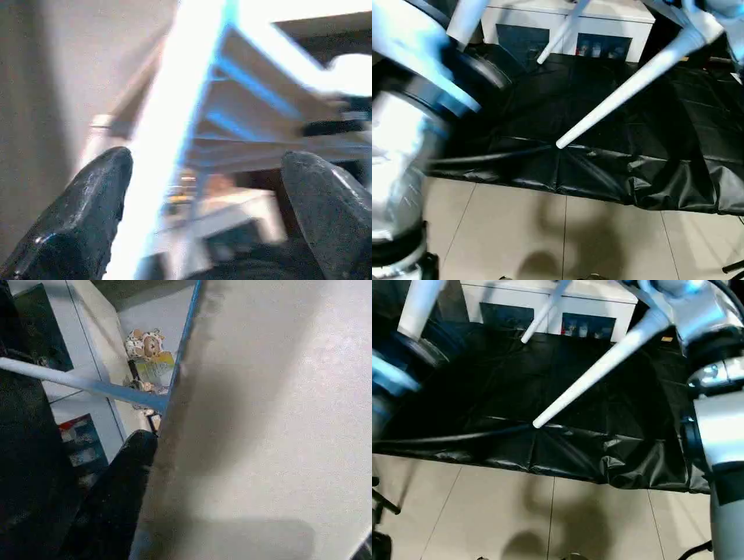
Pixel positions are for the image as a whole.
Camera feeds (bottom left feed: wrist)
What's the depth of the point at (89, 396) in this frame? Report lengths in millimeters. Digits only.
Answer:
581
